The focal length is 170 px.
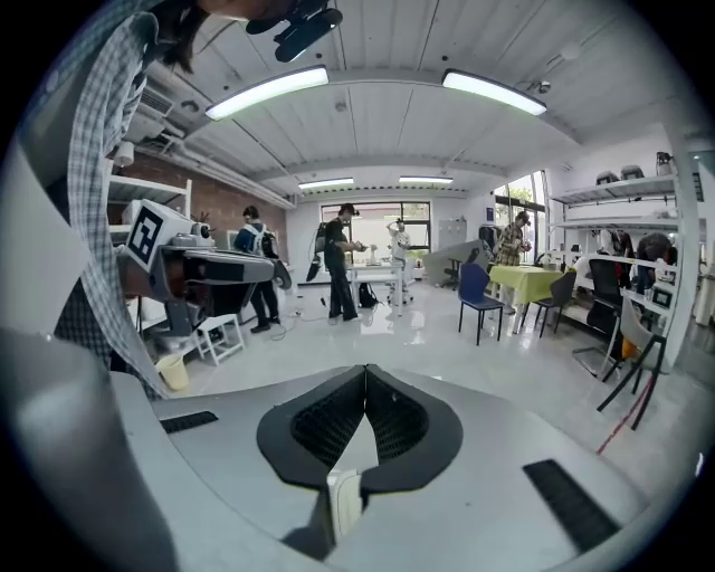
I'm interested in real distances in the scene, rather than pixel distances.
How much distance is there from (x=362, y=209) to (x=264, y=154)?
10.116 ft

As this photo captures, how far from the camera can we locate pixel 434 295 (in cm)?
356.6

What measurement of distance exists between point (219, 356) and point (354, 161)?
12.049ft

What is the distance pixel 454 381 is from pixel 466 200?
17.349 feet

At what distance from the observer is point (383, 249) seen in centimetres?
508.3

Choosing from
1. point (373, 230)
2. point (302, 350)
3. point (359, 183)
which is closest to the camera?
point (302, 350)

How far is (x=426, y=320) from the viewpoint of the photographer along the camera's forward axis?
91.96 inches

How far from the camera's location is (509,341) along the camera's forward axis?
4.919 ft

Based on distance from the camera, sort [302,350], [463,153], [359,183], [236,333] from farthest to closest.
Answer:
[359,183] > [463,153] > [236,333] > [302,350]

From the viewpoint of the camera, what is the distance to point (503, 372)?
109.0 cm

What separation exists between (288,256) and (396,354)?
15.443 ft

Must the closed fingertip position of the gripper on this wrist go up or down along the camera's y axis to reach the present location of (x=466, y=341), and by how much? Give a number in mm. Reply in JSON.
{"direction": "down", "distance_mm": 568}

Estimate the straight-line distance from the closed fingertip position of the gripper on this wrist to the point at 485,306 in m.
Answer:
1.865

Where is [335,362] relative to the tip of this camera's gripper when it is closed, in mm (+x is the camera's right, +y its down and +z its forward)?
(-269, 676, 1391)

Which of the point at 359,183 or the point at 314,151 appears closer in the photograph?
the point at 314,151

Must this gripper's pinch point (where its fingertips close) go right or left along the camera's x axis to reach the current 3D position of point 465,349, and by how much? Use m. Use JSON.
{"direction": "right", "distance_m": 1.030}

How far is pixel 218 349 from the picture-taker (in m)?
1.562

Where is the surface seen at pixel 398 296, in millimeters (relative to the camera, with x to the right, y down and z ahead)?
(569, 195, 2847)

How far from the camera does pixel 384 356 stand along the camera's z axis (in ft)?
5.112

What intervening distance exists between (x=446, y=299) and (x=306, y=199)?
15.461 feet

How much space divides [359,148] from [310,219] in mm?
2840

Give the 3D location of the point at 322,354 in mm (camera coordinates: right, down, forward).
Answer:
(-437, 712, 1628)

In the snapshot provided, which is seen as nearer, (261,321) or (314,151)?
(261,321)

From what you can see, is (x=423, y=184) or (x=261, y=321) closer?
(x=261, y=321)

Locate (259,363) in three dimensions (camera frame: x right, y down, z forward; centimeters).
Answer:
(-104.0, 77.5, 142.3)

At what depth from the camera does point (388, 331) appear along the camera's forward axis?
208.6 cm

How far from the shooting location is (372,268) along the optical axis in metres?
2.318
